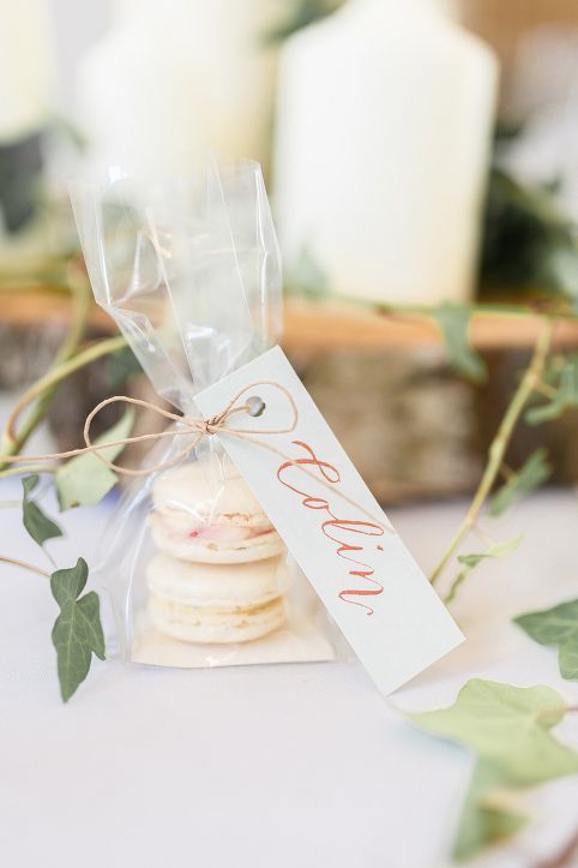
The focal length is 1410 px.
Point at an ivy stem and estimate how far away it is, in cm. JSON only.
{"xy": [499, 446], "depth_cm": 50.6}
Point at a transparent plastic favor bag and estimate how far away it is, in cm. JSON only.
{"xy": [187, 346], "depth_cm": 44.1}
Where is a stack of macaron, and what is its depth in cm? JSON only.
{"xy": [214, 557], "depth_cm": 42.9}
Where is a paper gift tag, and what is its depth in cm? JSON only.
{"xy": [332, 522], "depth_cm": 42.3}
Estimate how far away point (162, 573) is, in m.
0.438
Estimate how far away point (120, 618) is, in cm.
44.8
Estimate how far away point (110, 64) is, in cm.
65.7
